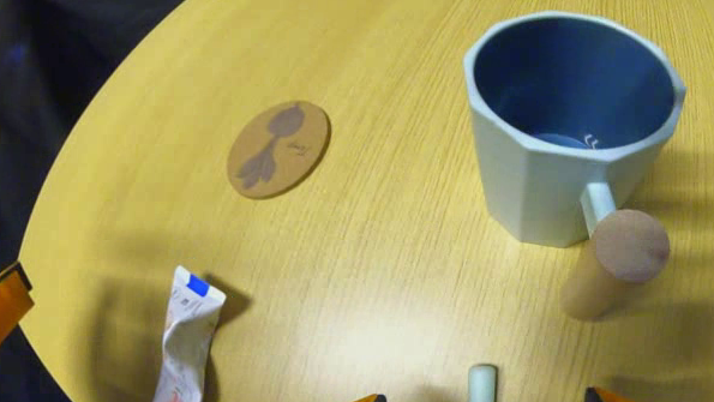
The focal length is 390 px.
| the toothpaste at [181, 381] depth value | 19.9 cm. |
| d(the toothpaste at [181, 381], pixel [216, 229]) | 12.0 cm. |
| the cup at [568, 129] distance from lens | 17.8 cm. |
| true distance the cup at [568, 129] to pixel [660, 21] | 19.4 cm. |
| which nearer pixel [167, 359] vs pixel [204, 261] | Pixel [167, 359]. |
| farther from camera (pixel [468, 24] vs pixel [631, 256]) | Pixel [468, 24]. |
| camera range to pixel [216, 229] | 26.8 cm. |
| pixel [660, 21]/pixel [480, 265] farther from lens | Pixel [660, 21]. |
